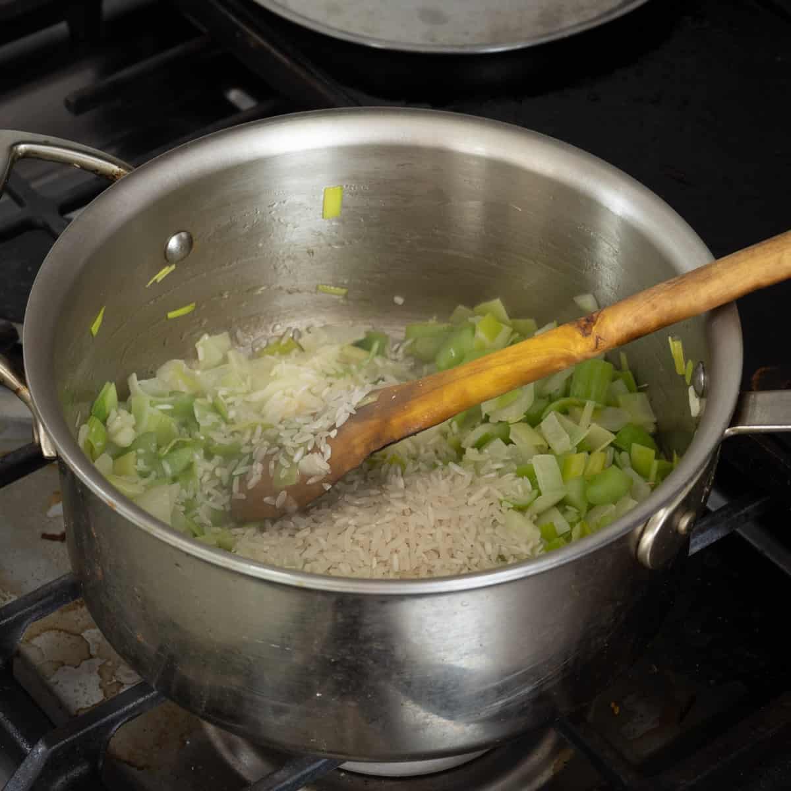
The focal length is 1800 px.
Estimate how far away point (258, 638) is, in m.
0.467
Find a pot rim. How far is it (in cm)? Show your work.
Position in the image: (388, 135)
Endpoints: (34, 285), (737, 318)
Apparent size = √((737 − 34)² + (318 − 285)²) = 704 px
Real size ≈ 21.5 cm
Distance from the camera = focal length × real size / apparent size = 1800 × 21.5 / 704 = 55.0 cm
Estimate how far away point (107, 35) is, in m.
0.733
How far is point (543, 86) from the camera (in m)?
0.690
